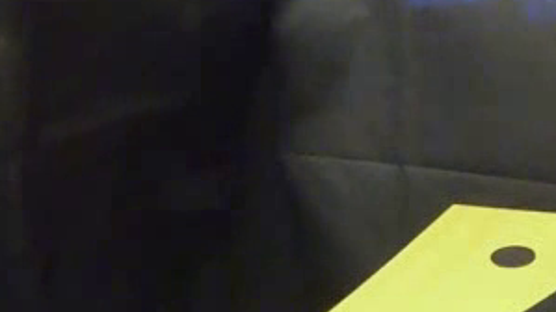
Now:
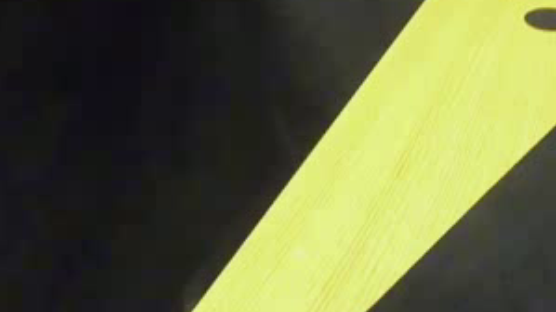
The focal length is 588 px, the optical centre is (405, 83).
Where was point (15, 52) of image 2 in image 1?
[87, 253]
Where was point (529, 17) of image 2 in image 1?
[494, 254]
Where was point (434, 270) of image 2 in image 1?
out of view
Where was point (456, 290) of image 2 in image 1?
out of view
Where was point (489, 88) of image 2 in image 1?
out of view
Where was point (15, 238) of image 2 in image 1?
out of view
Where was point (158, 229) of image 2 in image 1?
out of view
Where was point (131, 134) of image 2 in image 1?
out of view
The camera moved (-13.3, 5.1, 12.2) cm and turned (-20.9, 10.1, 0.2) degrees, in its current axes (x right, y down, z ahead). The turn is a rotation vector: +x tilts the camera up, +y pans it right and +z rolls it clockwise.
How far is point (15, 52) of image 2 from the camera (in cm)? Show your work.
In image 1: (87, 253)
Lens distortion: too large to triangulate
Depth ≈ 49.5 cm
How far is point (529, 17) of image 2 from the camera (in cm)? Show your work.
In image 1: (494, 254)
Lens distortion: too large to triangulate
Depth ≈ 53.7 cm
